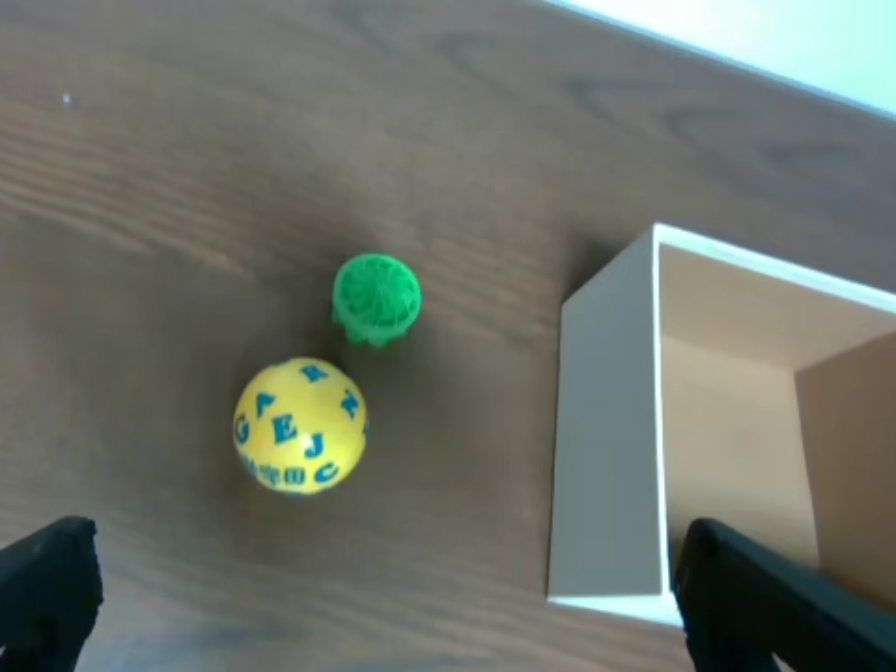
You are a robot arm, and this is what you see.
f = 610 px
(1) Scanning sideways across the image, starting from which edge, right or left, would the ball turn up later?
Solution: right
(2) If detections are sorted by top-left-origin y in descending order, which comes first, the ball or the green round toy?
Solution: the ball
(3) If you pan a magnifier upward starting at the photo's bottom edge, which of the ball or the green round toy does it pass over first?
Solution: the ball
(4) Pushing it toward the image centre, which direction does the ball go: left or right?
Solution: right
